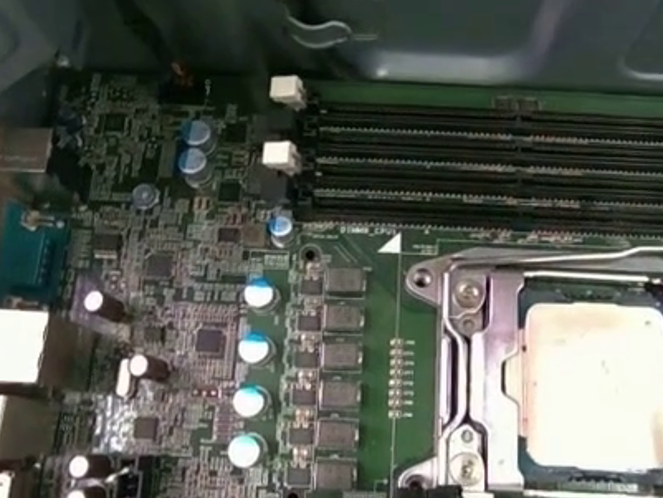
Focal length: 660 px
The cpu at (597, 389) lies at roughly one hundred sixty-nine millimetres from the camera.
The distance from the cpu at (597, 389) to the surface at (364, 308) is sixty-seven millimetres.
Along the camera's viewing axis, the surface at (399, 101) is two hundred four millimetres out.
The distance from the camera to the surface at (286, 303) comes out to one hundred eighty-nine millimetres.
